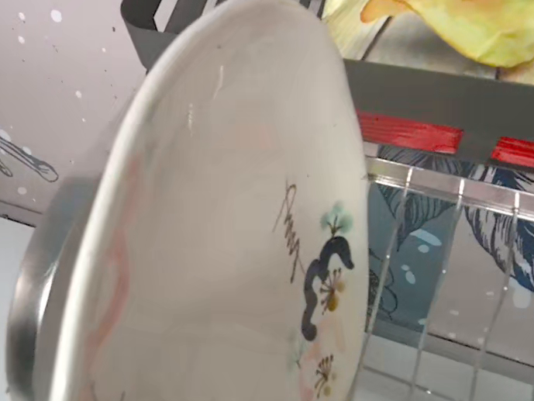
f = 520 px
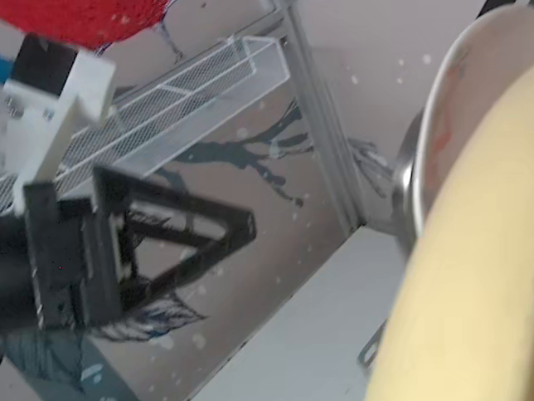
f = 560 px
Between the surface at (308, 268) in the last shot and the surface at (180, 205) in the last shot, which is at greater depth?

surface at (308, 268) in the last shot

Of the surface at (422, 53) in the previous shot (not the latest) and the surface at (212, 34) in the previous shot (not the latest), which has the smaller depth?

surface at (212, 34) in the previous shot (not the latest)

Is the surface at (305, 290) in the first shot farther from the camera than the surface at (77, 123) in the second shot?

no

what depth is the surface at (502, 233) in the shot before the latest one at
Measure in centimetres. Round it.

53

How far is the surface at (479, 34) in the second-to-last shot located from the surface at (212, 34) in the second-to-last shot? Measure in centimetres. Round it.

17

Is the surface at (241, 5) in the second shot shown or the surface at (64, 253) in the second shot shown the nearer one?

surface at (64, 253) in the second shot shown

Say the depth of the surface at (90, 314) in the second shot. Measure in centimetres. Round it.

26

